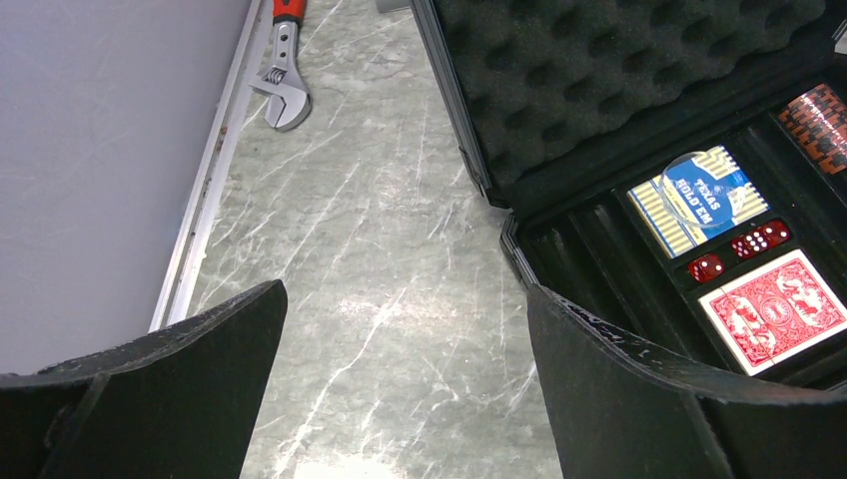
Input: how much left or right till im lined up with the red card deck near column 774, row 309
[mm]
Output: 275 right
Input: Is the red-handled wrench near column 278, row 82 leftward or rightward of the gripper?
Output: left
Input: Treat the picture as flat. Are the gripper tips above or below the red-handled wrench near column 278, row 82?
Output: below
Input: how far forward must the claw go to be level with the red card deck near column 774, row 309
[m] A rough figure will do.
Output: 0.09
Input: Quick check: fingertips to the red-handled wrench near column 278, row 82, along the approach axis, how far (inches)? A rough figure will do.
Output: 13
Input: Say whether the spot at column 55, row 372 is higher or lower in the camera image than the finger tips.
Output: lower
